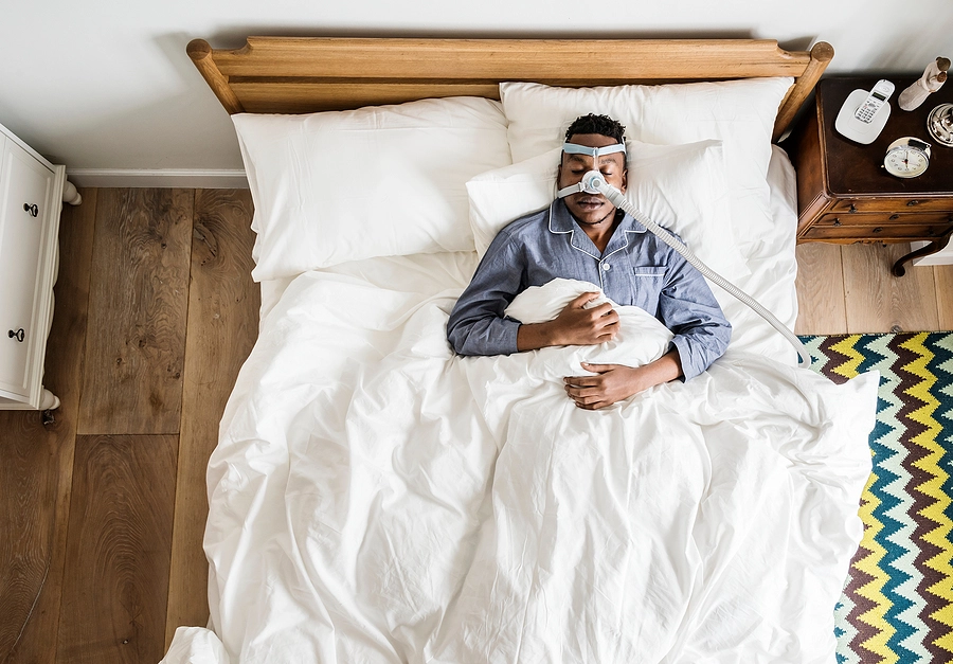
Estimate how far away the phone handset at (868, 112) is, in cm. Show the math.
Opposite edges: (884, 79), (854, 142)
True span ≈ 17.2 cm
Span in the image = sqrt((884 - 854)^2 + (142 - 79)^2) = 70 px
Focal length ≈ 660 px
Depth = focal length * true span / span in the image = 660 * 17.2 / 70 = 162.2 cm
